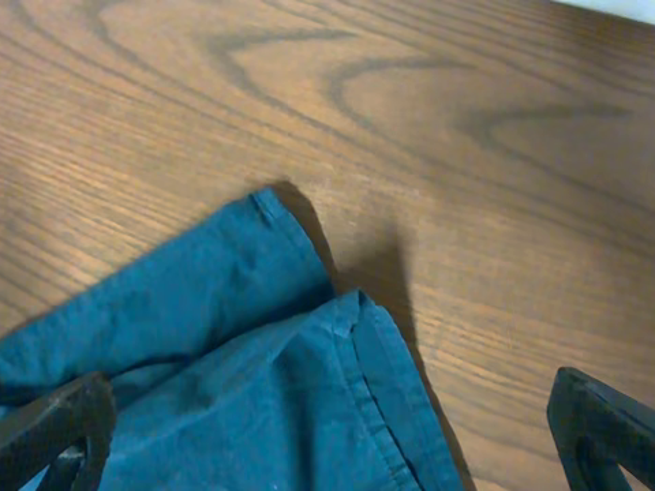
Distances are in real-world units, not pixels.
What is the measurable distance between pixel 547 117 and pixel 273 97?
194 mm

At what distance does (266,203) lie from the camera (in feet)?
0.98

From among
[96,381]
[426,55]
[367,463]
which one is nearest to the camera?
[96,381]

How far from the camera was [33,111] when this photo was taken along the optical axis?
338 mm

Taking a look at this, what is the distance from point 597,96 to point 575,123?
0.081 ft

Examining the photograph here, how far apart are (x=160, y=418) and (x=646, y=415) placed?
26.2 centimetres

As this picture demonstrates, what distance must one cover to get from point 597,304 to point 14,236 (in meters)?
0.42

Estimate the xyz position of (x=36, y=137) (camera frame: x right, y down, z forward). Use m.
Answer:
(-0.223, -0.083, 0.335)

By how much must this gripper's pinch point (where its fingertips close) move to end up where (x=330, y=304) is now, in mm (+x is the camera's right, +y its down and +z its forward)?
(2, -1, 157)

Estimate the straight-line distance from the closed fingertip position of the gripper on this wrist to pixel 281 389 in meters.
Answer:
0.21

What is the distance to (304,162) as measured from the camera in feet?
1.04

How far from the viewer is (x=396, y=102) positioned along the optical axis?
0.32m

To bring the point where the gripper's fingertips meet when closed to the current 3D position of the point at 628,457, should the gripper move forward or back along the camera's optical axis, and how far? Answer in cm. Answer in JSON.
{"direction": "back", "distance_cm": 2.4}

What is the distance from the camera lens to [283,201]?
1.034ft

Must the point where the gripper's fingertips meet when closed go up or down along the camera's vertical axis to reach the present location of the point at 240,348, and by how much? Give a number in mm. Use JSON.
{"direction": "down", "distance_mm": 29}

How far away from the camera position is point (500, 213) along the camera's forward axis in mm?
302

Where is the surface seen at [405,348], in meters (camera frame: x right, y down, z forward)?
(0.051, 0.067, 0.287)

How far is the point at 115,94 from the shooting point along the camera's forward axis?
1.093ft

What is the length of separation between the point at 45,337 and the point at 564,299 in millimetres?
357

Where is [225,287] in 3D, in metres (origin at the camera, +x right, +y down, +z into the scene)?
(-0.070, 0.028, 0.304)

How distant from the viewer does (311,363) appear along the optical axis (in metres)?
0.30

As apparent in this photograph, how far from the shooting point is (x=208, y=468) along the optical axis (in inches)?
11.77

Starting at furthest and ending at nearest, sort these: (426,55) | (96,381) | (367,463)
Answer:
(426,55)
(367,463)
(96,381)

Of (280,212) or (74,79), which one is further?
(74,79)

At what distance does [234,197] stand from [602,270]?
0.26 metres

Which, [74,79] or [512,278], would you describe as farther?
[74,79]
